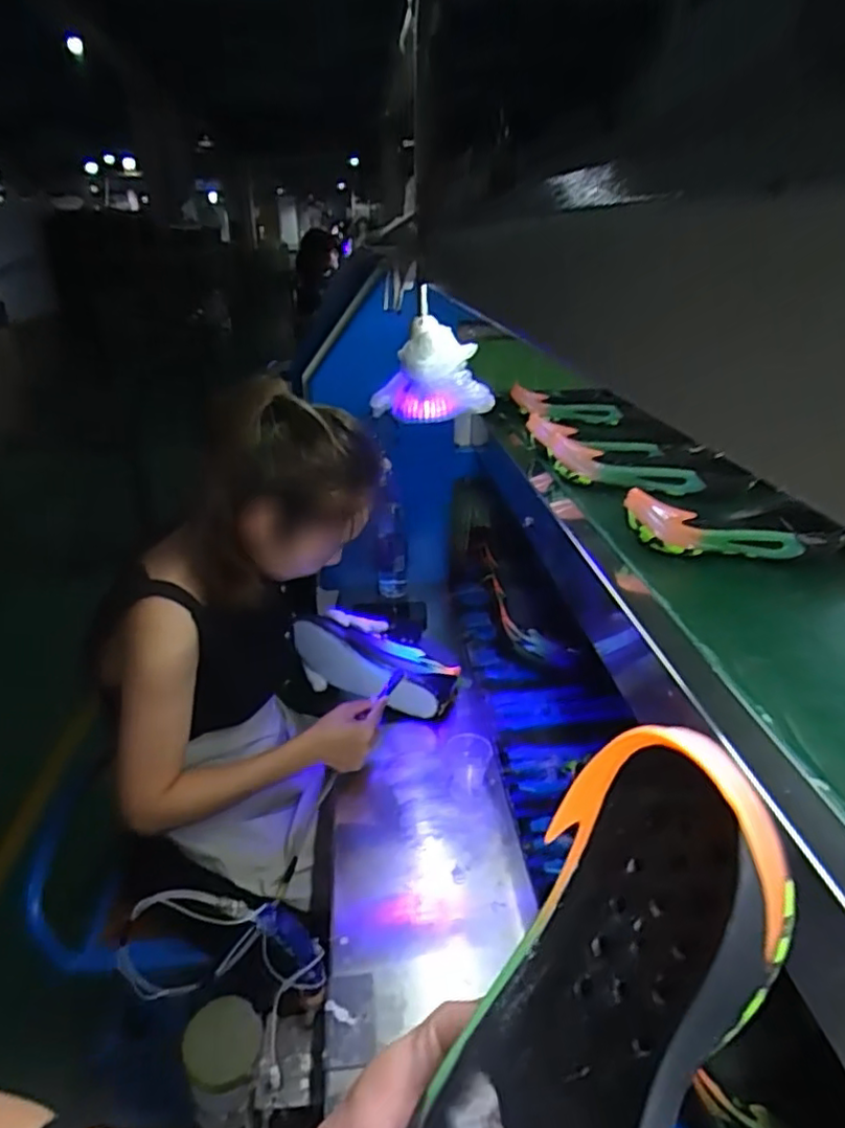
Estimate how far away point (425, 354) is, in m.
0.79
